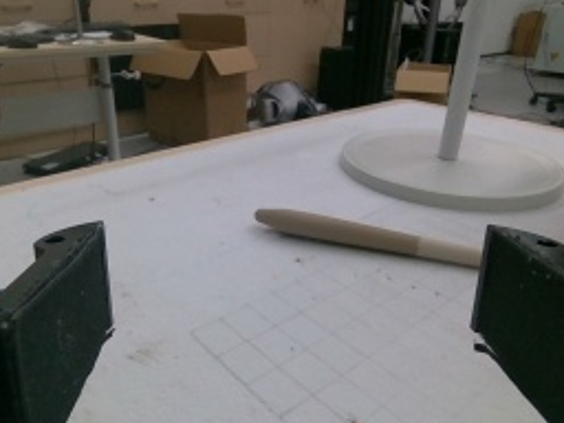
### Measured from the camera, is pixel (525, 296) farther than pixel (16, 164)?
no

### How far apart are pixel (80, 34) and pixel (487, 307) in real space, point to point?
1.736m

### I need to know: is pixel (80, 34) nearer the camera than pixel (397, 289) is?
no

### If I'm looking through this camera, how far away is pixel (487, 307)?
0.101m

### Is pixel (472, 283) in front of pixel (67, 316), as seen from the camera?
no

### Please compute the straight-line distance between pixel (525, 296) and pixel (397, 289).
0.215m

### Estimate how far pixel (67, 316) lies from pixel (16, 164) in the physical scene.
2.511m

